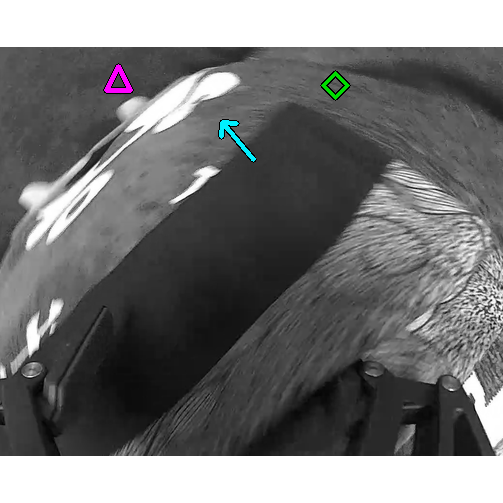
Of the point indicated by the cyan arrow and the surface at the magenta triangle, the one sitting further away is the surface at the magenta triangle.
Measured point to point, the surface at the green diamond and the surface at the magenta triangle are 11.6 inches apart.
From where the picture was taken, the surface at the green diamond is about 9.6 inches away.
